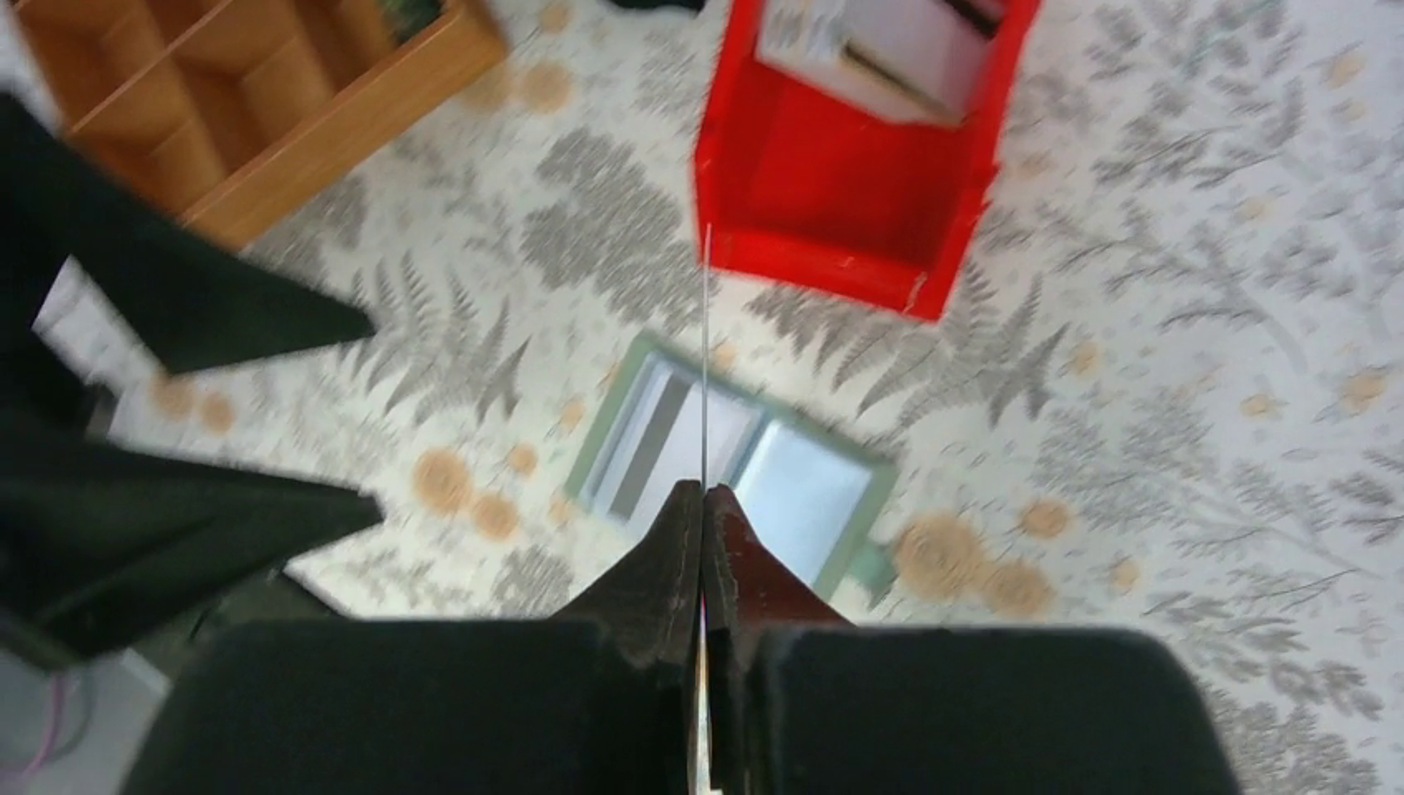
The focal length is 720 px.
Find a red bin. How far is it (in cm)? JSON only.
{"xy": [840, 194], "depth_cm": 36.6}
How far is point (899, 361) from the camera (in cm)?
36.6
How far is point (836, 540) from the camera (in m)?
0.38
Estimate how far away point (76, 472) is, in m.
0.16
